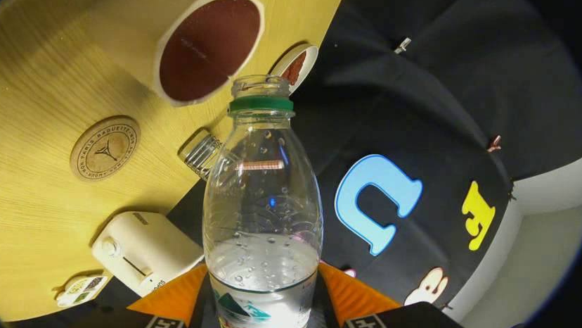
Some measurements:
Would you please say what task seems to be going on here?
The gripper seems to be grasping or handling a clear plastic bottle.

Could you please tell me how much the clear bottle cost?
Sorry, I can't tell from the photo.

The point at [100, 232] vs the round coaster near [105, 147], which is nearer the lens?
The round coaster near [105, 147]

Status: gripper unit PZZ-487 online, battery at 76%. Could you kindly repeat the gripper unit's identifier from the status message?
It is PZZ-487.

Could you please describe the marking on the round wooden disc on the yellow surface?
It has a dark tower-like design in the centre with lettering around the rim.

